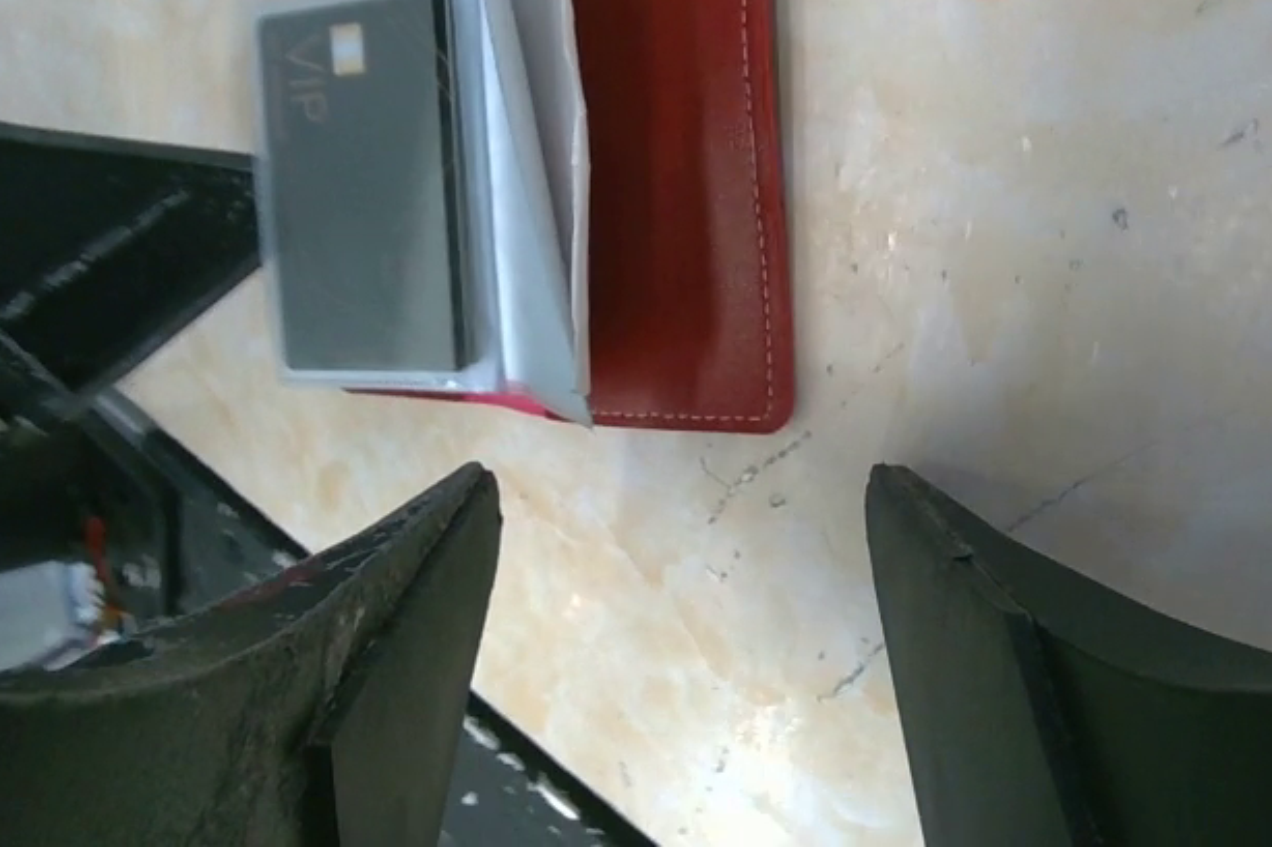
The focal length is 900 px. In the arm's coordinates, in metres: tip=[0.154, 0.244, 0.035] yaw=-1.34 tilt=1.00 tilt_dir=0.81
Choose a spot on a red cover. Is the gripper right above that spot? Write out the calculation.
Red cover: pixel (684, 164)
Going straight down, the gripper lands at: (778, 455)
Gap right in the picture ≈ -0.017 m
Gap up in the picture ≈ 0.054 m
Picture right, in the arm's axes = (cos(yaw), sin(yaw)) = (cos(-1.34), sin(-1.34)) = (0.229, -0.973)
Picture up, in the arm's axes = (-sin(yaw), cos(yaw)) = (0.973, 0.229)
Move = gap right * picture right + gap up * picture up = -0.017 * (0.229, -0.973) + 0.054 * (0.973, 0.229) = (0.049, 0.029) m
Goal = tip + move = (0.154, 0.244) + (0.049, 0.029) = (0.203, 0.273) m
Length of the move = sqrt(0.049^2 + 0.029^2) = 0.057 m
Lined up (within 0.02 m)? 0.057 >= 0.02, so no
